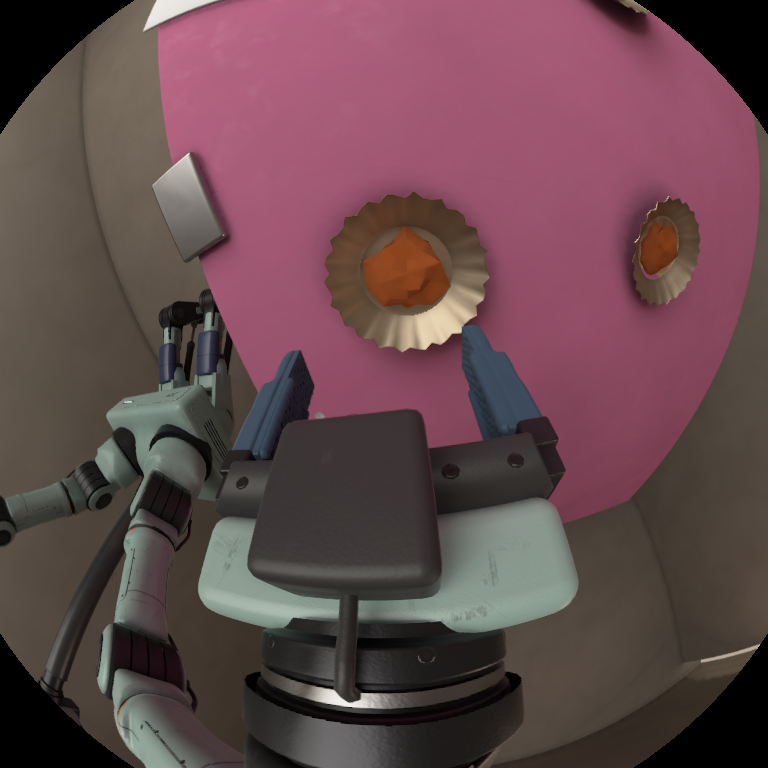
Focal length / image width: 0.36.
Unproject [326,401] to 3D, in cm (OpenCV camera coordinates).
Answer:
(-9.6, 2.9, 45.4)

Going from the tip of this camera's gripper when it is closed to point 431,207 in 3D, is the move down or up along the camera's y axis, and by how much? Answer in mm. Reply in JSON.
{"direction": "up", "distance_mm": 176}

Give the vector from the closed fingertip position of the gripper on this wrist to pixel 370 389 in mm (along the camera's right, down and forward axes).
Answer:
(-21, 24, 279)

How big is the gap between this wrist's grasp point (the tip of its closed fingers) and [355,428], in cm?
10.6

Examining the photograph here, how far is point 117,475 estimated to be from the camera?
42.4 cm

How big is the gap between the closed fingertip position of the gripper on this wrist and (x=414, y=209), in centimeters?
20.6

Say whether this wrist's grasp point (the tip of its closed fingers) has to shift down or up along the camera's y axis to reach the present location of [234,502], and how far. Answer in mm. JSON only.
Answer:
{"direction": "down", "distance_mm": 50}

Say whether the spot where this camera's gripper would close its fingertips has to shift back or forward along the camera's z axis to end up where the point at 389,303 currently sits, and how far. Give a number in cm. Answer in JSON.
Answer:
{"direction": "forward", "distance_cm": 17.5}

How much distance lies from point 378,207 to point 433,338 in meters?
0.170

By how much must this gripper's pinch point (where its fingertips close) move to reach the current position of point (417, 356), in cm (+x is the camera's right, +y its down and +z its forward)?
(4.9, -2.5, 23.9)

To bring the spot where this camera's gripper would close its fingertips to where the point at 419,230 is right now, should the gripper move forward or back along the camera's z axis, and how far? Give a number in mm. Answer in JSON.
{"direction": "forward", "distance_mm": 128}

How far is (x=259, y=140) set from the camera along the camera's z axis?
20.8 centimetres

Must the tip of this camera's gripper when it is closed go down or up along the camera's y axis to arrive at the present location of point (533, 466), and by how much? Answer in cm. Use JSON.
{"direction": "down", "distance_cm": 3.7}

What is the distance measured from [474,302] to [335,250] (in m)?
0.172

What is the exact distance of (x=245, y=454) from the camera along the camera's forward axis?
9.3 cm

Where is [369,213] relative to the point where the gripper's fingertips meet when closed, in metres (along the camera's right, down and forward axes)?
(-0.015, -0.169, 0.102)

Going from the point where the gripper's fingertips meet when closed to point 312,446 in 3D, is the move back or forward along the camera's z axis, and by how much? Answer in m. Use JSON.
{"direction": "back", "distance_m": 0.105}

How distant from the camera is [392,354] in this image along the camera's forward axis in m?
0.395

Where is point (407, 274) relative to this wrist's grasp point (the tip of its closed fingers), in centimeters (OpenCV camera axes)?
(2.8, -11.3, 14.8)

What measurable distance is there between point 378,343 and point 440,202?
18.4cm
